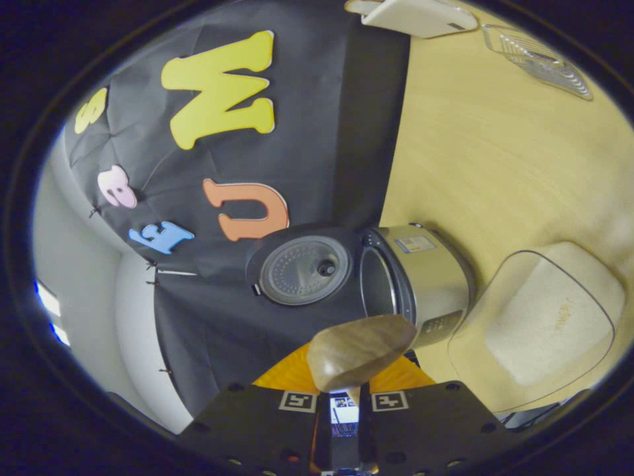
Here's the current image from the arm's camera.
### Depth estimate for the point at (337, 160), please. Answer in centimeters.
About 58.0 cm from the camera.

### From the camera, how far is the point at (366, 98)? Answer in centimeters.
Looks like 44.0 cm.

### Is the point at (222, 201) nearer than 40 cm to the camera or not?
No.

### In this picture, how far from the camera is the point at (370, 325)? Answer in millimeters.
Roughly 89 mm from the viewpoint.

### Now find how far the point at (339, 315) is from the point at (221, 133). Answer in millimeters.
Roughly 881 mm.

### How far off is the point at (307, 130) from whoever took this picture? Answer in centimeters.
It's roughly 50.2 cm from the lens.

